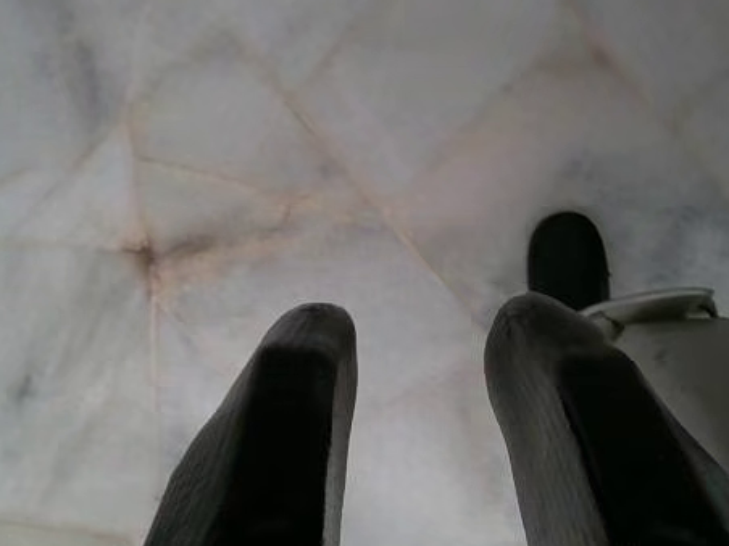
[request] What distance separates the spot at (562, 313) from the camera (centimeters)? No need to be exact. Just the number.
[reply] 9
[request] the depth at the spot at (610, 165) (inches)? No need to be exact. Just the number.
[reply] 24
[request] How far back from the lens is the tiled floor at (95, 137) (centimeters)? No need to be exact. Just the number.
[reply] 71
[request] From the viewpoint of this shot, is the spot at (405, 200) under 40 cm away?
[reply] nope
